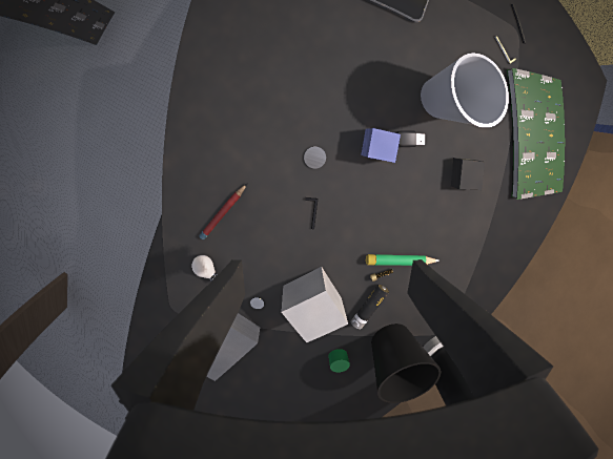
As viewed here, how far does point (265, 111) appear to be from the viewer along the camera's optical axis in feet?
0.837

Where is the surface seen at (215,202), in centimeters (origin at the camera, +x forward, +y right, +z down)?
(28.6, -10.3, -3.0)

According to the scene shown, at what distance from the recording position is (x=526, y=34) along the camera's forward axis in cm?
21.0

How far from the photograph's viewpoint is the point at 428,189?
0.289 meters

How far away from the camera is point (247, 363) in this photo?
14.74 inches

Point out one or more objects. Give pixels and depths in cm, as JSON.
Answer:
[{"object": "plug", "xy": [410, 139], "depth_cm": 25.9}, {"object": "marker", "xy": [395, 259], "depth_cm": 30.5}, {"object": "cube", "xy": [313, 306], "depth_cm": 27.3}, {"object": "pen", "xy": [222, 212], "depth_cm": 28.2}, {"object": "hex key", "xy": [314, 210], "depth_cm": 29.0}, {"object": "bolt", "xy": [379, 275], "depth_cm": 31.8}]

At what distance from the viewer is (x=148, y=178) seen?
1.168m

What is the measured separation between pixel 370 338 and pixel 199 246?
0.272m

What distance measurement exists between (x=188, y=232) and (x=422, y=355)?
0.321 m

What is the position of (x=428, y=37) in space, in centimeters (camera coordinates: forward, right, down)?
(22.5, 13.9, -22.2)

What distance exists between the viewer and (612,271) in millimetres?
262

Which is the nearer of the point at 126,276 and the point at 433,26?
the point at 433,26

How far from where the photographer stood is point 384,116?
259 millimetres

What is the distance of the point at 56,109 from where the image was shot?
0.979 meters

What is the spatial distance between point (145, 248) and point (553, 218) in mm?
1655

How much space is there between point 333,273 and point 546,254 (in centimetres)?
55.7

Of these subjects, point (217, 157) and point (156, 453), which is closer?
point (156, 453)

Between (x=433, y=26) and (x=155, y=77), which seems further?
(x=155, y=77)
